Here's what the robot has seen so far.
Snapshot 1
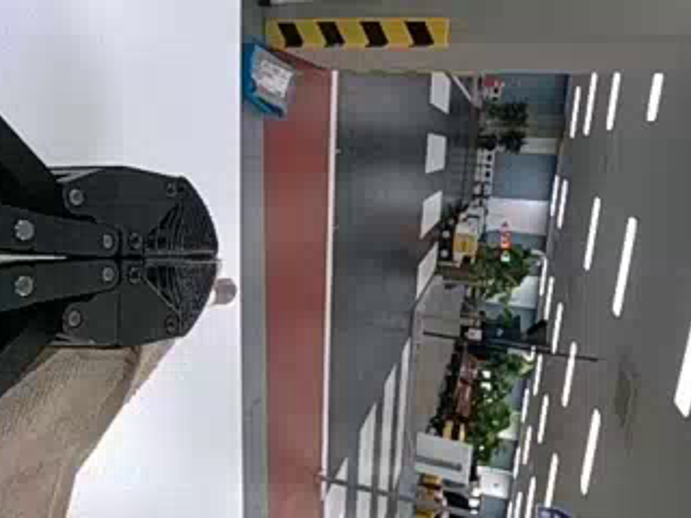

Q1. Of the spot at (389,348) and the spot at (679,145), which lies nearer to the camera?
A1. the spot at (679,145)

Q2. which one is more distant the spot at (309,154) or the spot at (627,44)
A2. the spot at (309,154)

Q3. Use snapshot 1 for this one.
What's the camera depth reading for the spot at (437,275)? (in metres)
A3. 8.68m

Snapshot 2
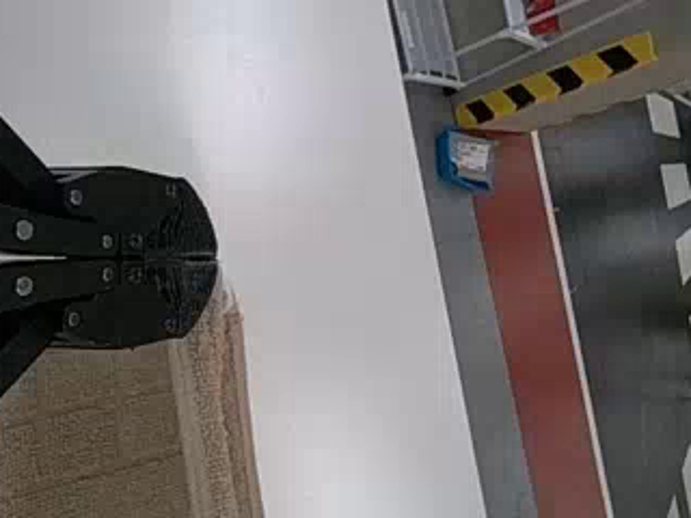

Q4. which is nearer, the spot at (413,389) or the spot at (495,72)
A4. the spot at (413,389)

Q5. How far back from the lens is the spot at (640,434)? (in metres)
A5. 3.47m

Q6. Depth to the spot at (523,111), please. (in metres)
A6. 2.17m

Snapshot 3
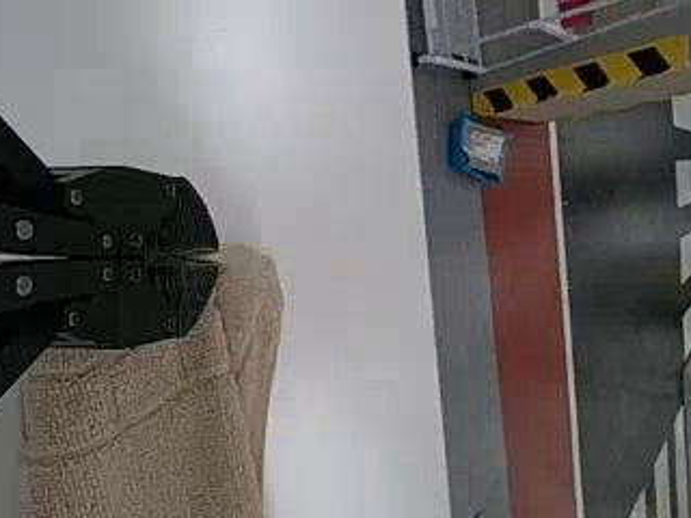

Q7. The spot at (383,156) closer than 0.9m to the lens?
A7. yes

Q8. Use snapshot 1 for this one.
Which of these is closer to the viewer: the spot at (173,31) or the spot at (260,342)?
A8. the spot at (173,31)

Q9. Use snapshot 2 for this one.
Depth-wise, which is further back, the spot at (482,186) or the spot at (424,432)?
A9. the spot at (482,186)

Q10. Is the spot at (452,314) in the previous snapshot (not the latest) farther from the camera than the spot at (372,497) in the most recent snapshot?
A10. yes

